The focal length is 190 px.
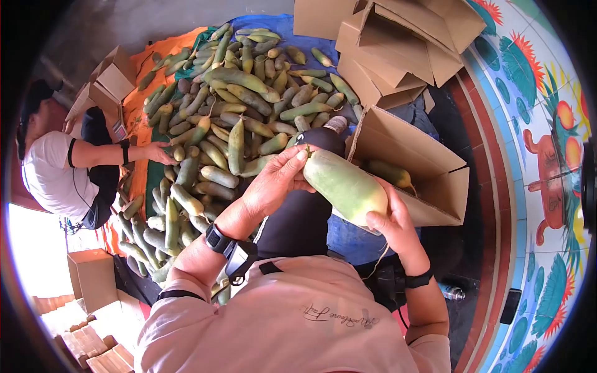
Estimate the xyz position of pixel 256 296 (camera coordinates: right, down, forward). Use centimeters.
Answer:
(-6.3, 14.9, 22.1)

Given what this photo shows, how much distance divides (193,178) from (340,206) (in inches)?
25.00

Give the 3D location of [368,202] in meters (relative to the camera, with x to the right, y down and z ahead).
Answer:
(0.090, 0.022, 0.253)

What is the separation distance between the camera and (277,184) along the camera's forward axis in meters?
0.264

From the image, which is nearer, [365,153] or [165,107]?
[365,153]

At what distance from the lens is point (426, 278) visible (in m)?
0.242

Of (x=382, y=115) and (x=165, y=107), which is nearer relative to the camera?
(x=382, y=115)

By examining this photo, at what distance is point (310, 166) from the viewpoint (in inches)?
10.44

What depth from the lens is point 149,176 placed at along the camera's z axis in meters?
0.774

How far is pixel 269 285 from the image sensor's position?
246 mm

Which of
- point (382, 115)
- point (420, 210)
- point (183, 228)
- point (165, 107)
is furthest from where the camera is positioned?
point (165, 107)

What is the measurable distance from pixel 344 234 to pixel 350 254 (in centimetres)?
9.7

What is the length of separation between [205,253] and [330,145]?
317 millimetres

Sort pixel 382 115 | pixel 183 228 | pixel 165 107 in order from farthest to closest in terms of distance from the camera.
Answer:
pixel 165 107 > pixel 183 228 > pixel 382 115

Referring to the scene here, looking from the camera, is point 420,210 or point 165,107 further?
point 165,107

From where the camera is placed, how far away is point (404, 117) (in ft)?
3.094

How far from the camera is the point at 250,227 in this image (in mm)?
287

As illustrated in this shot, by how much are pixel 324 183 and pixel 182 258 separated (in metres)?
0.272

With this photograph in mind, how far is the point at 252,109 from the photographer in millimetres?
767

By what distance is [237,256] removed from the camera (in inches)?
10.16

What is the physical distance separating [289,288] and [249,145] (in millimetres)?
625

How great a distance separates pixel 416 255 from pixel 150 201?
1.097m

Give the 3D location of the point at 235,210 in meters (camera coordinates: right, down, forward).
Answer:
(-0.102, 0.037, 0.271)
